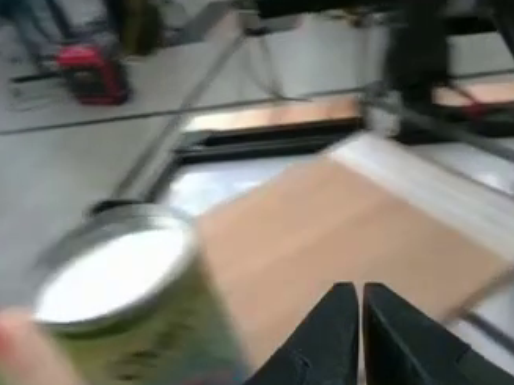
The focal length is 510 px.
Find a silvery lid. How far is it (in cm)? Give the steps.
Location: (110, 264)
Edges: (35, 315), (183, 217)
Size in pixels = √((183 − 35)² + (315 − 217)²) = 178 px
Physical size ≈ 6.3 cm
Distance = focal length × physical size ÷ size in pixels = 510 × 6.3 ÷ 178 = 18.1 cm
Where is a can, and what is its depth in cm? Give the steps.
Location: (131, 313)
Edges: (62, 346), (213, 287)
Size in pixels = √((213 − 62)² + (346 − 287)²) = 162 px
Physical size ≈ 5.6 cm
Distance = focal length × physical size ÷ size in pixels = 510 × 5.6 ÷ 162 = 17.6 cm
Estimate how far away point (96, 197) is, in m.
2.555
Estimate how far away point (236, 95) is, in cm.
325.7
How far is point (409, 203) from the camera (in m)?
0.348
